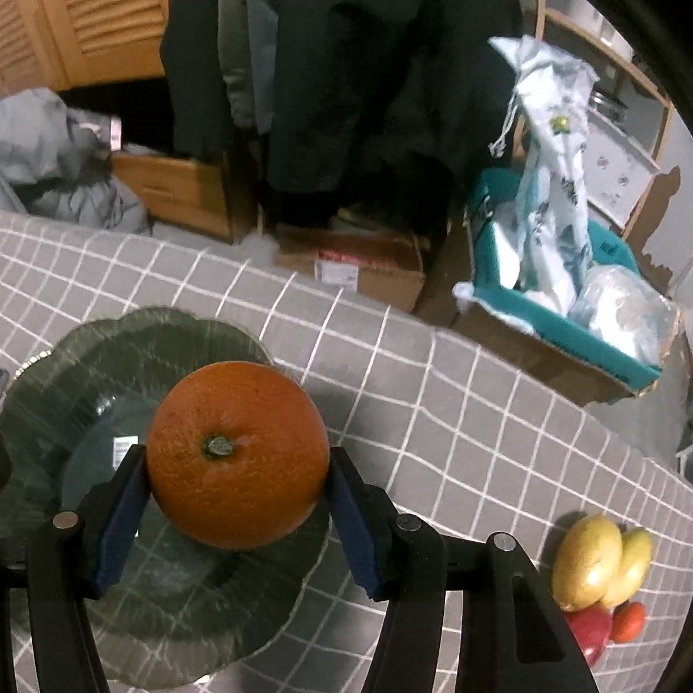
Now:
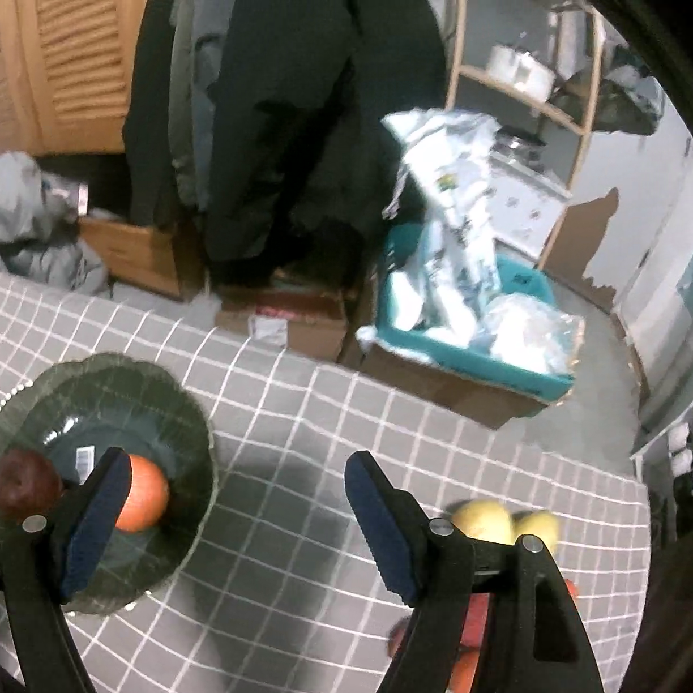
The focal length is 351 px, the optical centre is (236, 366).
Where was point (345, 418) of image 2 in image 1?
[469, 404]
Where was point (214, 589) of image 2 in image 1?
[300, 642]
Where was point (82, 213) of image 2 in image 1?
[115, 148]
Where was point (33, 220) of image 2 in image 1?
[58, 158]
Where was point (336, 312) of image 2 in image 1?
[411, 262]
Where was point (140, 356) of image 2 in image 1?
[196, 310]
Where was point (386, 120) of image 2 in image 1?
[495, 42]
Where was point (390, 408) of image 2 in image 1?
[515, 393]
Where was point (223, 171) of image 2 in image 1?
[292, 85]
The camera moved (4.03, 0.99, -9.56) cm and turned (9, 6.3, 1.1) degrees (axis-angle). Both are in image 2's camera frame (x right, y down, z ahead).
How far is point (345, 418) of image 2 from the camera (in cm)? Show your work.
Same point in image 1: (469, 404)
Lens distortion: too large to triangulate
Depth ≈ 31.5 cm
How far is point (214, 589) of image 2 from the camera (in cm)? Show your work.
Same point in image 1: (300, 642)
Lens distortion: too large to triangulate
Depth ≈ 22.6 cm
